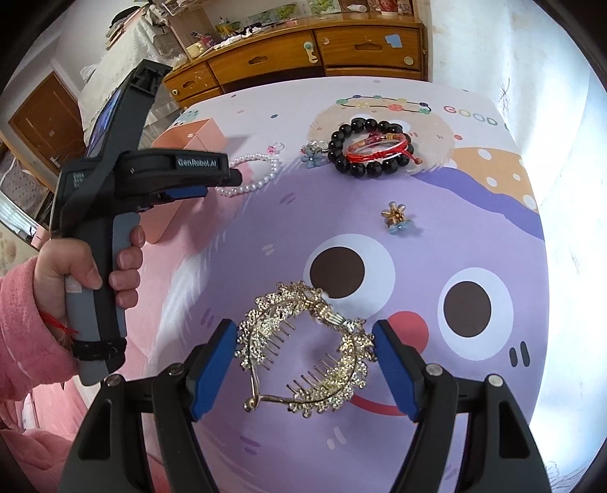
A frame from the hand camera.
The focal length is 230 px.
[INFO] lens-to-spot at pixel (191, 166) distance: 12.4 cm.
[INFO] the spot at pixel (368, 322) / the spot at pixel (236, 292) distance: 10.6 cm.
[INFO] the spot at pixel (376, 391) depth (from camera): 12.6 cm.
